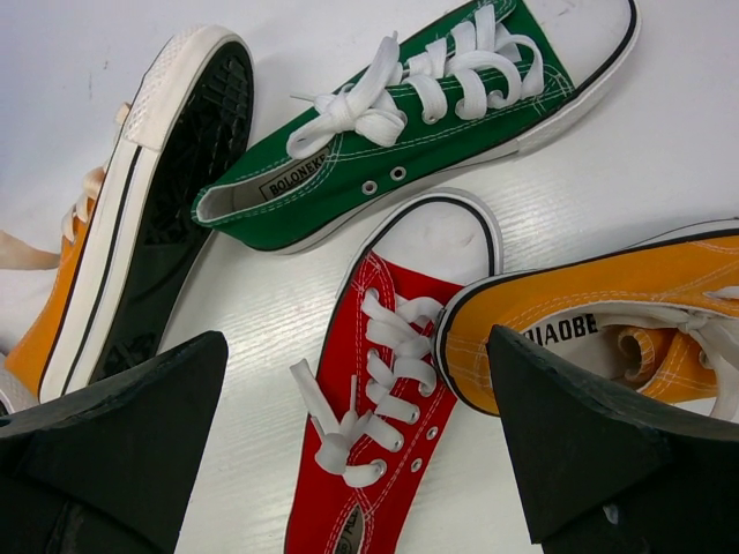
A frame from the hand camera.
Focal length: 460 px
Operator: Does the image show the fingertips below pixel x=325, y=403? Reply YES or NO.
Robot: NO
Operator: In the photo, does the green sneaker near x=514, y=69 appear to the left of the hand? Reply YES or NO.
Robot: NO
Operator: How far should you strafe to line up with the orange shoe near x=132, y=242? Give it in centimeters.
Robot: left by 11.4 cm
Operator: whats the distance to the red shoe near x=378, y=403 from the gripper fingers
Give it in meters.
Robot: about 0.087 m
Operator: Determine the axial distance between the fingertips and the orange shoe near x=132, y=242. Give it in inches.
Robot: about 3.1 in
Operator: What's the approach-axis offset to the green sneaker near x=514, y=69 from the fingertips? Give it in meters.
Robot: about 0.131 m
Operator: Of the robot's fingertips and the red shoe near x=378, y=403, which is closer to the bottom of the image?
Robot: the red shoe near x=378, y=403
